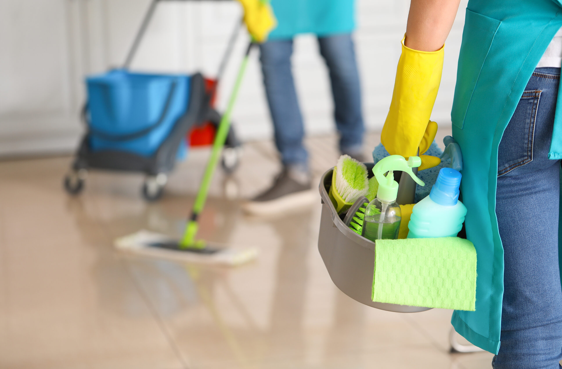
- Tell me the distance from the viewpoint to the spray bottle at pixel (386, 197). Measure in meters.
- 1.68 meters
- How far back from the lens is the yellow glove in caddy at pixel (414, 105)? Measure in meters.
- 1.74 meters
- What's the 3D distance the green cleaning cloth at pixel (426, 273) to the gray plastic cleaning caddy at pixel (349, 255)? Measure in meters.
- 0.15 meters
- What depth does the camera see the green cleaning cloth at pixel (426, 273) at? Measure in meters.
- 1.65 meters
